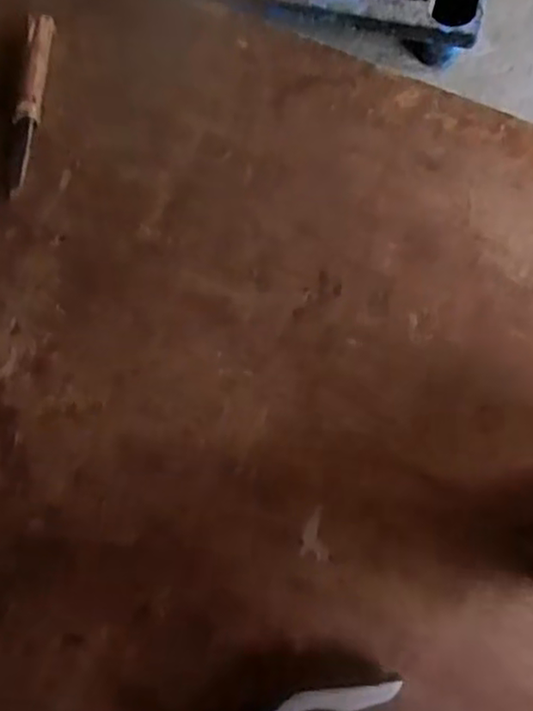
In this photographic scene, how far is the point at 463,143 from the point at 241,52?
0.220 m

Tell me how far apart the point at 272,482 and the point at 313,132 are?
30.6 cm

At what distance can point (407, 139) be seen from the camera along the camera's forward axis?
1.902 ft

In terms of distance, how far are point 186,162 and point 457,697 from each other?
464 mm

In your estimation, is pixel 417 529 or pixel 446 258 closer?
pixel 417 529

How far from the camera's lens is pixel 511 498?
1.587 ft

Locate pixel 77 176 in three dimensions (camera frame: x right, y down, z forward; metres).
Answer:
(-0.165, -0.156, 0.577)

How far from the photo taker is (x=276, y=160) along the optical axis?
1.903 feet

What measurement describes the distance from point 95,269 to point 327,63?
28.5cm

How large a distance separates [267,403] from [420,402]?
0.116 meters

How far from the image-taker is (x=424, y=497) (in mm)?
487

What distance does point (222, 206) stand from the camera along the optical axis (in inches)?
22.47

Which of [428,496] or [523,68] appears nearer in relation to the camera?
[428,496]

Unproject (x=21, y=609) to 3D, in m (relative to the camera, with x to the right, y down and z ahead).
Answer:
(-0.173, 0.179, 0.470)

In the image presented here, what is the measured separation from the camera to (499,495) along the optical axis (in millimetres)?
485

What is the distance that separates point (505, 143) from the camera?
1.884 feet

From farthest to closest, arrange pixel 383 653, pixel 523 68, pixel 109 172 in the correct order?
pixel 523 68 > pixel 109 172 > pixel 383 653

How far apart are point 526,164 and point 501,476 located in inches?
10.64

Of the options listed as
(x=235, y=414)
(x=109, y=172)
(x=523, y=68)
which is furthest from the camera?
(x=523, y=68)

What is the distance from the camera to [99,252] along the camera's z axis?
0.556m

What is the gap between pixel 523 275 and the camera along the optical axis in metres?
0.540

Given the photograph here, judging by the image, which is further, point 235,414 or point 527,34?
point 527,34

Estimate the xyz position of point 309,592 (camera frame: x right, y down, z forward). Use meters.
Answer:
(0.030, 0.167, 0.472)
